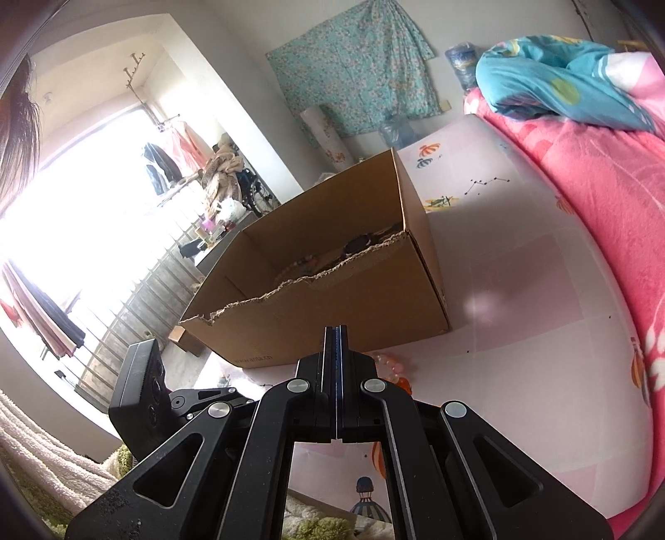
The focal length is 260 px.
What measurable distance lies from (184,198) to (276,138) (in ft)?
4.120

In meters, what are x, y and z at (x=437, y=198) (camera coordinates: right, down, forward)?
(0.150, -0.114, 0.365)

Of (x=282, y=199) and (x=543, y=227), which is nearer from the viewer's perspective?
(x=543, y=227)

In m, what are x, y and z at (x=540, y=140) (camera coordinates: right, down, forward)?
(0.319, -0.210, 0.269)

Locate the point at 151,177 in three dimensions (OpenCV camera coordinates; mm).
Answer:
(-1729, -869, 1746)

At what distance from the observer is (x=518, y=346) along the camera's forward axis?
0.500 ft

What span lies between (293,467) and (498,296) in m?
0.240

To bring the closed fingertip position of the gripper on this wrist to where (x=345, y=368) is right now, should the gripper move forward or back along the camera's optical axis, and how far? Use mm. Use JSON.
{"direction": "back", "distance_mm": 37}

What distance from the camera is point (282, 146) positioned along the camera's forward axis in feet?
6.080

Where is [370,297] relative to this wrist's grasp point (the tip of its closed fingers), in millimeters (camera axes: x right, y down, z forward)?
(21, -18, 55)

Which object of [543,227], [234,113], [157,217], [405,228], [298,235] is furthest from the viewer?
[157,217]

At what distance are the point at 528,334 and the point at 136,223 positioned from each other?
276.6cm

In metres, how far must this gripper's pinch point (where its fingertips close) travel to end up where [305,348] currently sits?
0.131

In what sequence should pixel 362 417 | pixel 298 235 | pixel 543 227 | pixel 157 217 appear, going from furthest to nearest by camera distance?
pixel 157 217, pixel 298 235, pixel 543 227, pixel 362 417

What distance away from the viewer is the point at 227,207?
170.2 cm

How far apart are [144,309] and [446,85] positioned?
3.291 metres

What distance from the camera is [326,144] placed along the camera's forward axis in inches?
78.77

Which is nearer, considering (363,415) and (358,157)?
(363,415)

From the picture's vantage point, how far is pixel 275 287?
0.435 meters

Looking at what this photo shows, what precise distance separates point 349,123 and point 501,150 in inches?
77.85

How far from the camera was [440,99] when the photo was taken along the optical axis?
1.600 metres

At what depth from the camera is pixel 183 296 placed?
7.369ft

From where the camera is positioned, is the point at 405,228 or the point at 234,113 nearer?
the point at 405,228

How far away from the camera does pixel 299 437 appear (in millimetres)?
69

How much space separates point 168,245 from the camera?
214.6 cm

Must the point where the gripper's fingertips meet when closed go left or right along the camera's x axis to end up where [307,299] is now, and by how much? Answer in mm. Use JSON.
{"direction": "left", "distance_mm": 26}

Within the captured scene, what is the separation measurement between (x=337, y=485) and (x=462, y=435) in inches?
6.34
